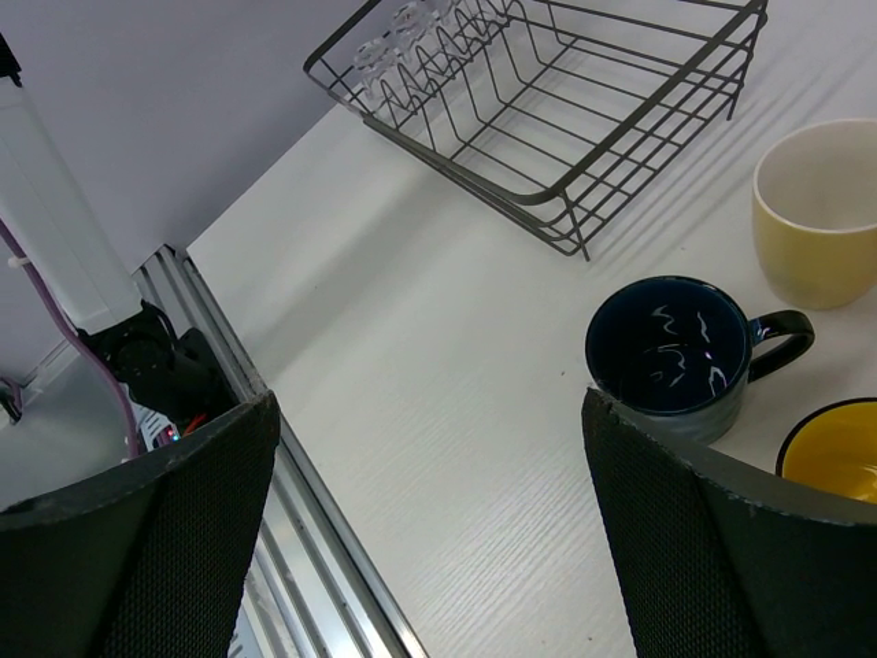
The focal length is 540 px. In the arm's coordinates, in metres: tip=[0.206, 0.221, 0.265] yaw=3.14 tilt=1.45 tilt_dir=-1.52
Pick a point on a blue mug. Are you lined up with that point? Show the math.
Blue mug: pixel (672, 342)
Going straight down, the gripper lands at: (597, 557)
Offset right in the picture ≈ 0.077 m
Offset up in the picture ≈ 0.122 m
Picture right, in the arm's axes = (cos(yaw), sin(yaw)) = (cos(3.14), sin(3.14)) = (-1.000, 0.002)
Picture up, in the arm's axes = (-sin(yaw), cos(yaw)) = (-0.002, -1.000)
Move = offset right * picture right + offset up * picture up = 0.077 * (-1.000, 0.002) + 0.122 * (-0.002, -1.000) = (-0.077, -0.122) m
New position = tip + move = (0.206, 0.221) + (-0.077, -0.122) = (0.129, 0.099) m
Length of the move = sqrt((-0.077)^2 + (-0.122)^2) = 0.144 m
Lined up (within 0.02 m)? 0.144 >= 0.02, so no
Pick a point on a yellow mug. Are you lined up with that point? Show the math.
Yellow mug: pixel (814, 215)
Going straight down, the gripper lands at: (597, 557)
Offset right in the picture ≈ 0.178 m
Offset up in the picture ≈ 0.179 m
Picture right, in the arm's axes = (cos(yaw), sin(yaw)) = (cos(3.14), sin(3.14)) = (-1.000, 0.002)
Picture up, in the arm's axes = (-sin(yaw), cos(yaw)) = (-0.002, -1.000)
Move = offset right * picture right + offset up * picture up = 0.178 * (-1.000, 0.002) + 0.179 * (-0.002, -1.000) = (-0.178, -0.179) m
New position = tip + move = (0.206, 0.221) + (-0.178, -0.179) = (0.028, 0.042) m
Length of the move = sqrt((-0.178)^2 + (-0.179)^2) = 0.252 m
Lined up (within 0.02 m)? 0.252 >= 0.02, so no
